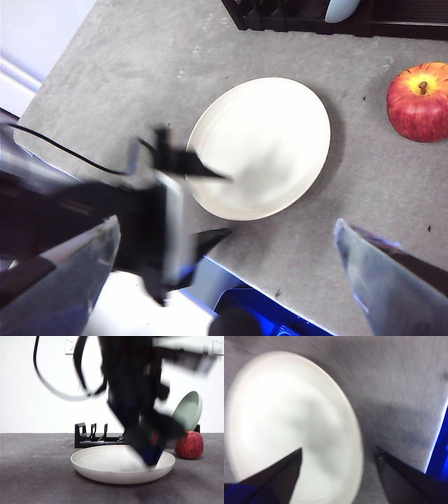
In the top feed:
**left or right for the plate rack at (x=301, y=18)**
Right.

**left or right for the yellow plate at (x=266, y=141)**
Right.

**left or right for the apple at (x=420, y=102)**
Right.

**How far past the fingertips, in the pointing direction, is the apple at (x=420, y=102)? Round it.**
About 17 cm.

